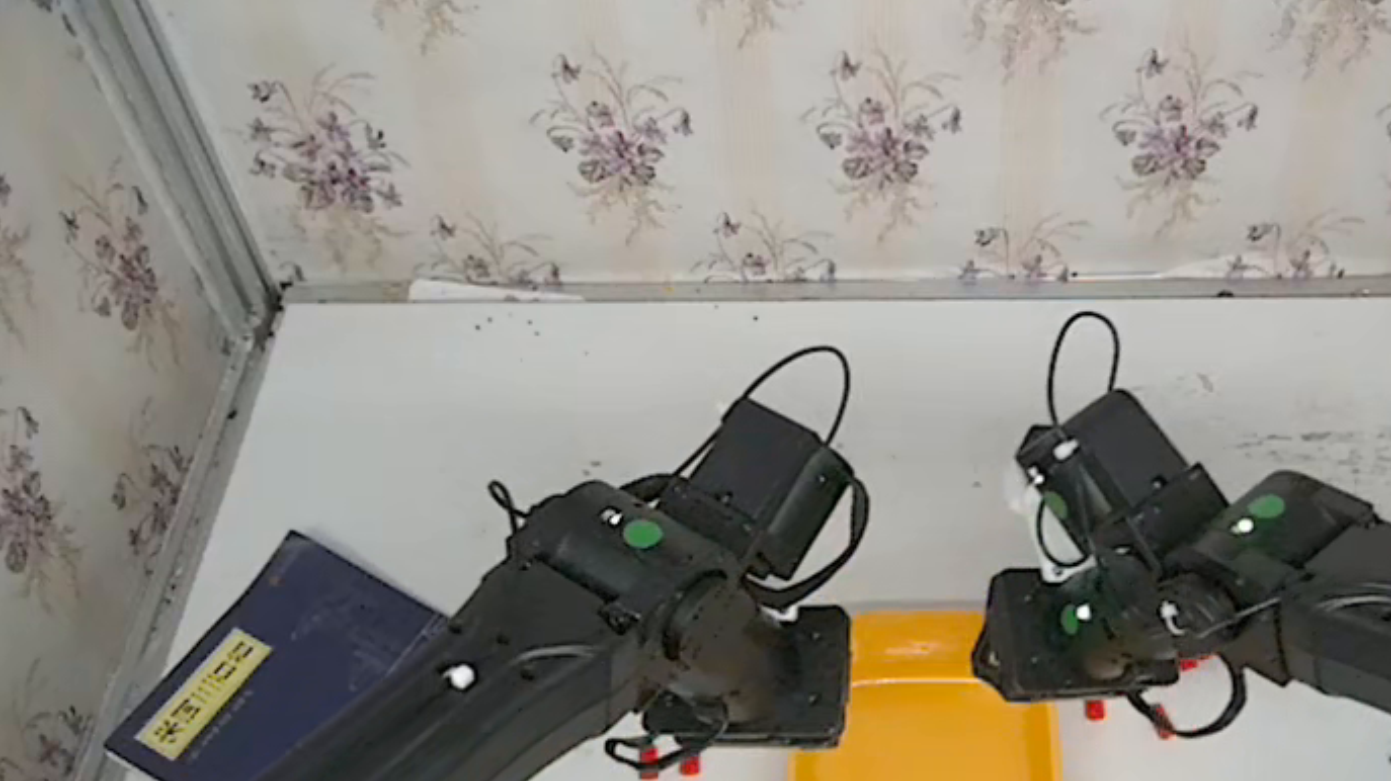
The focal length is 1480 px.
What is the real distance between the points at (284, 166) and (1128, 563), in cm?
80.9
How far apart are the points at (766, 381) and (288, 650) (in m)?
0.509
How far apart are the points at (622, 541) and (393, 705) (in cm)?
10.8
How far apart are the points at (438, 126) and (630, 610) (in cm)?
72.0
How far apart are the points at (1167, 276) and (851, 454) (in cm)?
33.8
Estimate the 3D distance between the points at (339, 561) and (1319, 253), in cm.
81.8
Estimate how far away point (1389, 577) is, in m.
0.582
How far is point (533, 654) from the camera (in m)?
0.525
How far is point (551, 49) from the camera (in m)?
1.099
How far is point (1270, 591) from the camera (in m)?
0.592
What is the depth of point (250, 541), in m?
1.079
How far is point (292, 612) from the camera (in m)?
1.010
